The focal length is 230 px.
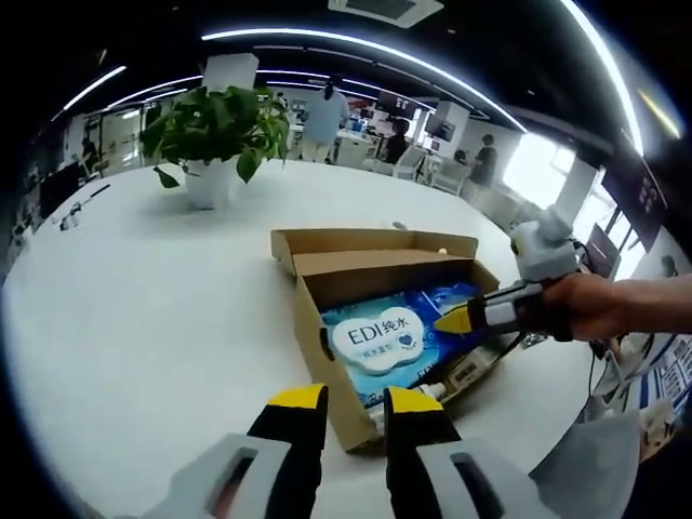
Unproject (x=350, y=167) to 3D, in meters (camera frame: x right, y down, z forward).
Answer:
(-0.074, -1.555, 2.811)

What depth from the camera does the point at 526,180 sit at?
331.9 centimetres

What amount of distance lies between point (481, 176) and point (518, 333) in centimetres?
337.2

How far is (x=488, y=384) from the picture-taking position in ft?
0.858

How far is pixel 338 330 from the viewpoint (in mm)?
239

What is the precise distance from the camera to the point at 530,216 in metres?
3.156

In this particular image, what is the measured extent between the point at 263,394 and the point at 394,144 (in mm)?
2732

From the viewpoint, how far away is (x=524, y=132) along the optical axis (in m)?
3.054

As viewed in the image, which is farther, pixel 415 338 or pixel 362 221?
pixel 362 221

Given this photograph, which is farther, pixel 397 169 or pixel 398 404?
pixel 397 169

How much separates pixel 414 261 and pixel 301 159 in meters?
2.780

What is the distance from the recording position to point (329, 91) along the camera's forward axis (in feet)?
6.034

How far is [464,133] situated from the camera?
4.392 m

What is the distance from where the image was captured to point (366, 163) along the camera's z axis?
277.6 centimetres

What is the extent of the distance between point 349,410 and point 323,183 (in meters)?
0.708

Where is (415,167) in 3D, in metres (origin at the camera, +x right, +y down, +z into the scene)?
(0.750, -1.450, 2.551)

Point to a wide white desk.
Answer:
[141, 313]

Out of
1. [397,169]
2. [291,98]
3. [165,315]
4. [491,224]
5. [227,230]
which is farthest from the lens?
[291,98]
